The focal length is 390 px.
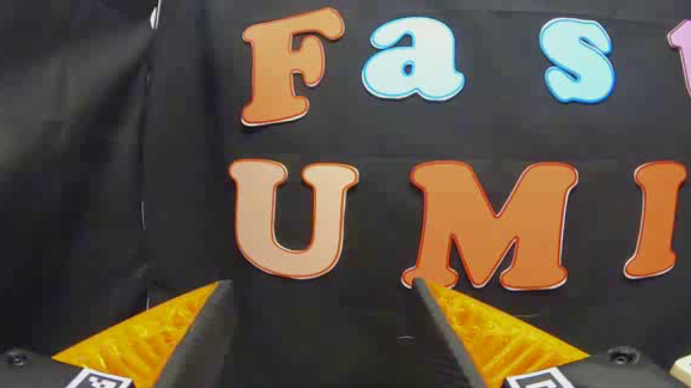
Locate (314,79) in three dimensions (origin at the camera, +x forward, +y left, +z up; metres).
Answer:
(0.869, 0.074, 0.309)

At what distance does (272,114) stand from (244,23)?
33.4cm

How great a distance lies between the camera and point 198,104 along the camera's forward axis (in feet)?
3.162

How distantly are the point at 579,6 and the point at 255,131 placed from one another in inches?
35.28

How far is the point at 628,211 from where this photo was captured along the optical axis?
662mm

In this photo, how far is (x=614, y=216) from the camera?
2.200ft

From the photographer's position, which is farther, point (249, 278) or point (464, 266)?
point (249, 278)

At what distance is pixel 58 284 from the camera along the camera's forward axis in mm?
672

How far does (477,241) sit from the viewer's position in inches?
29.35

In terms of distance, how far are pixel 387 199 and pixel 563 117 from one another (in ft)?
1.416

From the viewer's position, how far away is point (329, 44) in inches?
33.96

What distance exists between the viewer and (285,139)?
880 mm

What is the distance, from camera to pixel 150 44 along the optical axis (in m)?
1.007

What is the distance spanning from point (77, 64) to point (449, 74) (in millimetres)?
915

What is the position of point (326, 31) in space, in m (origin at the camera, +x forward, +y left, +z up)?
(0.869, 0.045, 0.457)

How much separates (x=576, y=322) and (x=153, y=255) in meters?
1.091

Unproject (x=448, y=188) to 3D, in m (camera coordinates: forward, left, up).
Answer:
(0.762, -0.210, 0.008)

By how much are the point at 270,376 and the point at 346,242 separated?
0.470 meters

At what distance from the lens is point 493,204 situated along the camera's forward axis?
74.1cm

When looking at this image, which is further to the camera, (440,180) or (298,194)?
(298,194)

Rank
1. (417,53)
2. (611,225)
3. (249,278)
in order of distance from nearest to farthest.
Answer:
(611,225) < (417,53) < (249,278)

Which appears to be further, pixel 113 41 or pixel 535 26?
pixel 113 41

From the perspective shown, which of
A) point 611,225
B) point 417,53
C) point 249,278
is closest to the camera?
point 611,225
